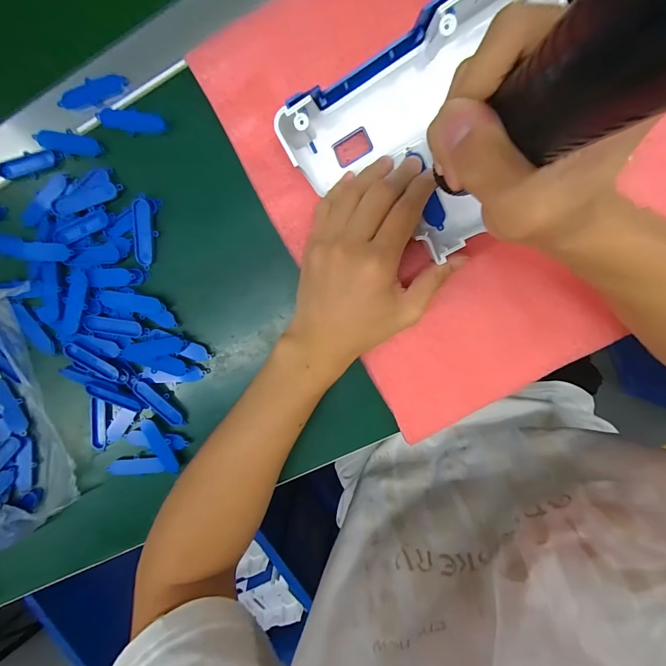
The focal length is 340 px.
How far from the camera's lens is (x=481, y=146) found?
121 mm

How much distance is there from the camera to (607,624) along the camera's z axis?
6.19 inches

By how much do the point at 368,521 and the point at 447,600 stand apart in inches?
3.47

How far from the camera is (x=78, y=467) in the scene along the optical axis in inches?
12.26

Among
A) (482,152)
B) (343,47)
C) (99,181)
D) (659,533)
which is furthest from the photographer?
(99,181)

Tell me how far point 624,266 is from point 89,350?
0.38 meters

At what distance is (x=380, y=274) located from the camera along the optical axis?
20.6cm

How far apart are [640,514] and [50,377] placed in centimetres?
46.4

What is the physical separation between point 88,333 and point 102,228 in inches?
3.46

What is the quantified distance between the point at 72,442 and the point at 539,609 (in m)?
0.37

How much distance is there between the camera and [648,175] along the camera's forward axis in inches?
9.70

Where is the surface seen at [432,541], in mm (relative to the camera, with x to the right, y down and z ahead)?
(82, 172, 284)

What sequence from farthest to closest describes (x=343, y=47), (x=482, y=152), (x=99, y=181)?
1. (x=99, y=181)
2. (x=343, y=47)
3. (x=482, y=152)

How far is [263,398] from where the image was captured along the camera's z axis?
0.25 m

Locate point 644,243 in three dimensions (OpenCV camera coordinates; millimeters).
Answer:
(162, -46, 179)

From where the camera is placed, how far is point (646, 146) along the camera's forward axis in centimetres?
24.0

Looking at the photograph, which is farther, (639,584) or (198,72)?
(198,72)

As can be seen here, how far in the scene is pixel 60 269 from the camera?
0.28 meters

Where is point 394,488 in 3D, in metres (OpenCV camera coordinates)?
(0.063, 0.159, 0.352)

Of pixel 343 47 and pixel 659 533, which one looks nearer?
pixel 659 533

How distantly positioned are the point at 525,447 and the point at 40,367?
0.46 meters

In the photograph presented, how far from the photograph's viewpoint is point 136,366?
0.30 m

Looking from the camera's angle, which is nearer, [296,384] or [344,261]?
[344,261]
